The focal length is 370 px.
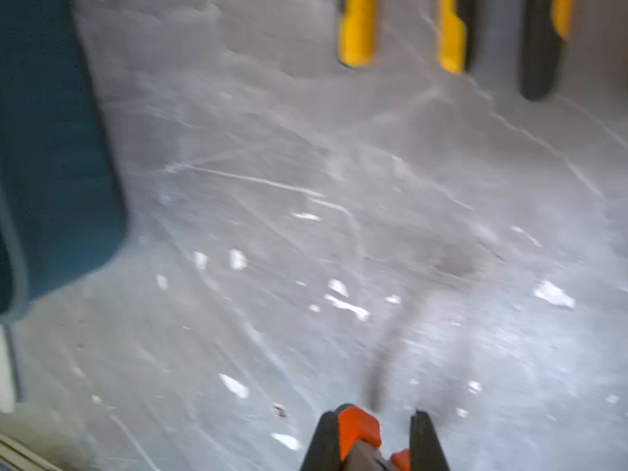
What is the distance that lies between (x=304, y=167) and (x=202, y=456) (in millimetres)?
239

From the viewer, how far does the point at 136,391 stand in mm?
322

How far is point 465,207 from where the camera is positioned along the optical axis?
0.488 ft

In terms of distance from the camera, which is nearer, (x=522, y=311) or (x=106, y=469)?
(x=522, y=311)

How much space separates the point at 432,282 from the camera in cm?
16.6

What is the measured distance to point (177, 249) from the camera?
0.809 ft

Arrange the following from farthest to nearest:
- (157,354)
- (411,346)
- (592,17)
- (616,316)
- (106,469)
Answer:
(106,469), (157,354), (411,346), (616,316), (592,17)

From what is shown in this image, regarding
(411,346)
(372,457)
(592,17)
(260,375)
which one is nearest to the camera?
(372,457)

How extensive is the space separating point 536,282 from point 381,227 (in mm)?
70

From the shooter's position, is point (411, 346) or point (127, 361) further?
point (127, 361)

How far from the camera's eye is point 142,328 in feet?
0.954

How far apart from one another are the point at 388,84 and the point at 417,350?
11.9 centimetres

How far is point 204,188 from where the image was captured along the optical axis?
0.721 ft

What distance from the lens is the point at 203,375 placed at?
272 millimetres

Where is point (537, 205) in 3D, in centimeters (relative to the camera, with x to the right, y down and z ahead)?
(8.9, -1.1, 13.4)

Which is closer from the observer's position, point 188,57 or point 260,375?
point 188,57

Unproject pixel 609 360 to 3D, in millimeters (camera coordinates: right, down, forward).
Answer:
(122, 48, 137)

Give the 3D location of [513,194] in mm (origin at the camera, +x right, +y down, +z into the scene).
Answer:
(80, -15, 138)

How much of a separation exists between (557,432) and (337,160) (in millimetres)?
155

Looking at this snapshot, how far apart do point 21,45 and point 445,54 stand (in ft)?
0.697

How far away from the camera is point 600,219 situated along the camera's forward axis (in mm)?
124

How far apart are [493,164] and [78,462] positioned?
0.474m

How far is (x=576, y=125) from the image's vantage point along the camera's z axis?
120 mm
